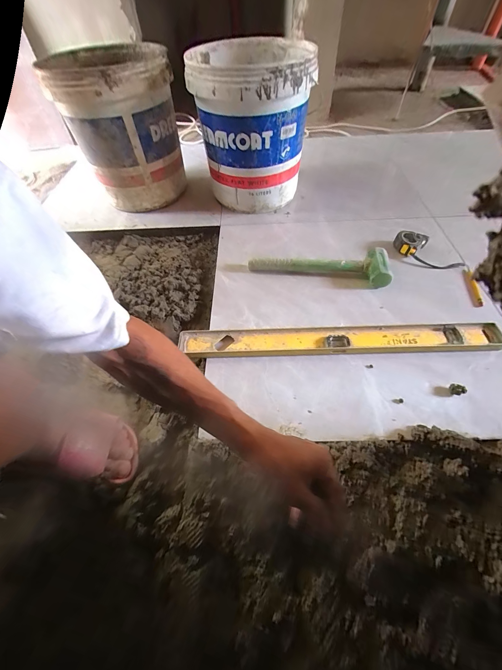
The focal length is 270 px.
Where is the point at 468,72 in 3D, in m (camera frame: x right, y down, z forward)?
(1.320, -1.594, 1.652)

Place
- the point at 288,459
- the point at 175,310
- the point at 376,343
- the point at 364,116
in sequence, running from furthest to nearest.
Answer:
the point at 364,116 → the point at 175,310 → the point at 376,343 → the point at 288,459

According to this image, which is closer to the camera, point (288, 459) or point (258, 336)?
point (288, 459)

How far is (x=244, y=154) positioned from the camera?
67.6 cm

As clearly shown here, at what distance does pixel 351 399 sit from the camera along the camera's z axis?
47.2cm

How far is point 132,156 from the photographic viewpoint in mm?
719

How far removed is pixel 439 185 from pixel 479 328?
0.48 metres

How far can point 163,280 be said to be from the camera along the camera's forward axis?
26.86 inches

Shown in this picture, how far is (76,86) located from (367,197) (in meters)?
0.87

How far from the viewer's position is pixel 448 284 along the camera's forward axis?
0.62 meters

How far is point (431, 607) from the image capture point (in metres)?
0.30

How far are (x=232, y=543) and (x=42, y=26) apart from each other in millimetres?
1838

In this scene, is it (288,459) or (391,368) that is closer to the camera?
(288,459)

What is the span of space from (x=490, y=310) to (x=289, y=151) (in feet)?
1.94

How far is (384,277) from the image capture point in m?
0.59

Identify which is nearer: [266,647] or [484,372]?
[266,647]

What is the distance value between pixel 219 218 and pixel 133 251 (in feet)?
0.89

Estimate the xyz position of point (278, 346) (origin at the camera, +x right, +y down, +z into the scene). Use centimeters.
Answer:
(5.3, 2.3, 52.8)

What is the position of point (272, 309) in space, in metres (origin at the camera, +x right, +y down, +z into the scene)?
(0.047, -0.057, 0.600)

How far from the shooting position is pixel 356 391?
48.1cm

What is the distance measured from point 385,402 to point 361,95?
1839mm

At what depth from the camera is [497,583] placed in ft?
1.01

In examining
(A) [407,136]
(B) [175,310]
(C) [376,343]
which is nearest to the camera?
(C) [376,343]
